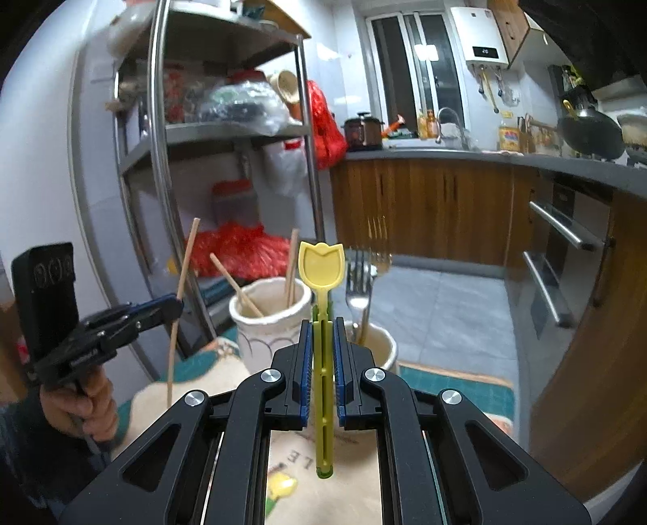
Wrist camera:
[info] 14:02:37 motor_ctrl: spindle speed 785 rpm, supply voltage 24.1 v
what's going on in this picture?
a gripper is holding a small utensil upright over a table with two white cups, in a kitchen with wooden cabinets and a metal shelf.
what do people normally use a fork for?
it's used for picking up and eating food.
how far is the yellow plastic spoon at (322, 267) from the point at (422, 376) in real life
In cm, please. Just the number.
23.4
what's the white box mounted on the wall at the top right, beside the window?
it looks like a water heater.
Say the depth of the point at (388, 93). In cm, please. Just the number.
174.4
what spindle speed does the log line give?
785 rpm
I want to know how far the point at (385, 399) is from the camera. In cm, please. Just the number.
6.7
